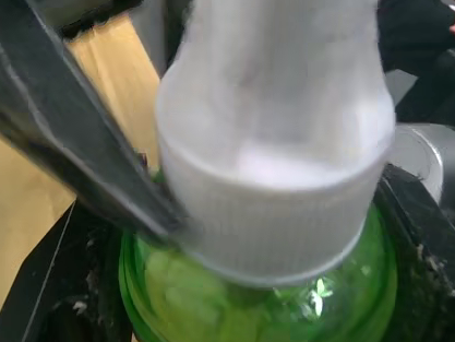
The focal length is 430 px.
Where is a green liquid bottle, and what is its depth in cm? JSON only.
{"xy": [170, 307], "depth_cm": 6.2}
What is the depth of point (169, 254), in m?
0.062
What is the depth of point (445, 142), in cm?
29.4
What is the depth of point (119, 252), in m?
0.068
